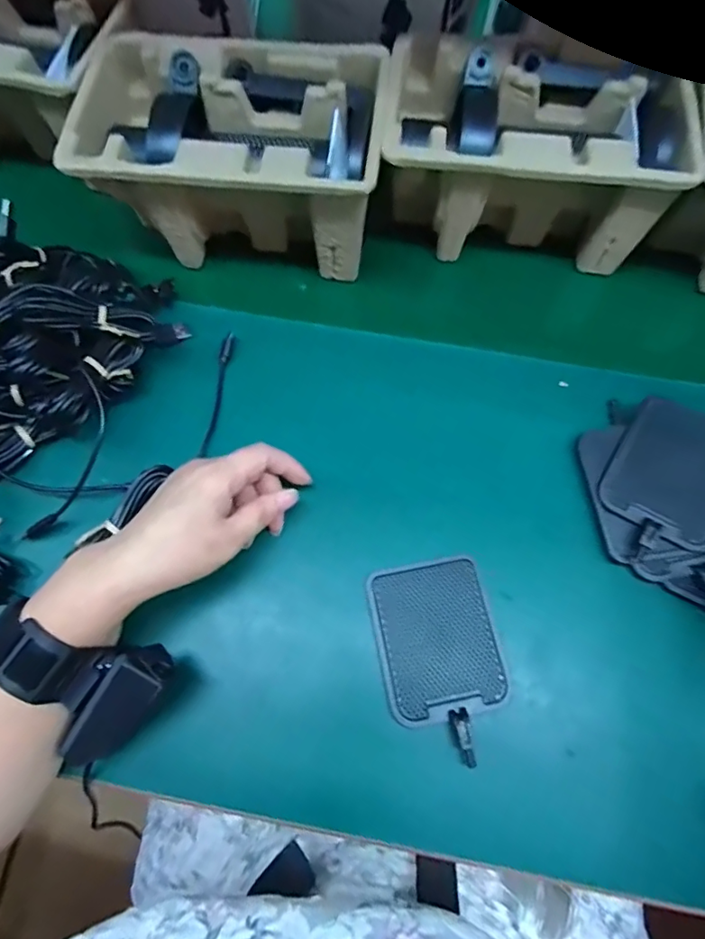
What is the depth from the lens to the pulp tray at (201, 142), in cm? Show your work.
Edge pixels: (54, 155), (381, 155)
Actual size across the view ≈ 26.5 cm
Apparent size = 381 − 54 = 327 px
Focal length ≈ 510 px
Distance from the camera = focal length × actual size / apparent size = 510 × 26.5 / 327 = 41.3 cm
